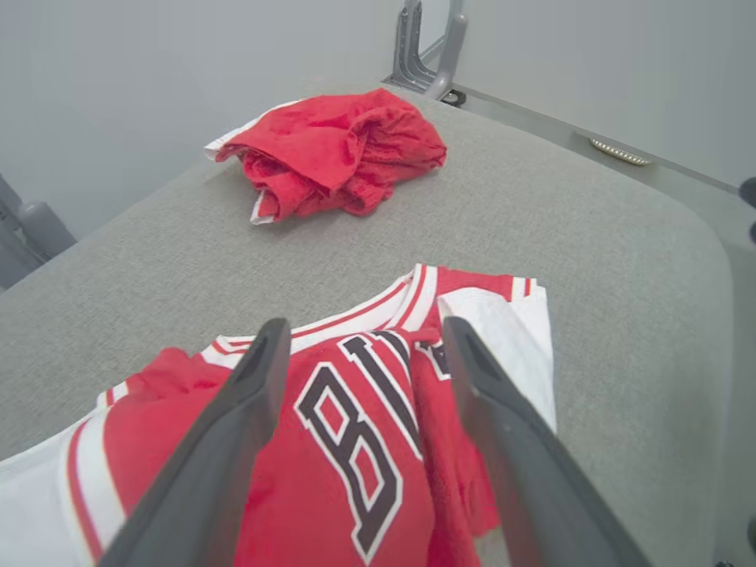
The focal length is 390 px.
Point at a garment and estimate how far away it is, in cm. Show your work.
Position in the image: (327, 150)
Edge pixels: (259, 195), (415, 108)
Size in pixels = √((415 - 259)² + (195 - 108)²) = 179 px
True size ≈ 14.4 cm
Distance from the camera = focal length · true size / size in pixels = 390 · 14.4 / 179 = 31.4 cm
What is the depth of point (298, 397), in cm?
15.9
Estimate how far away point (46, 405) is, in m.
0.22
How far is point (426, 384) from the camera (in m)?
0.17
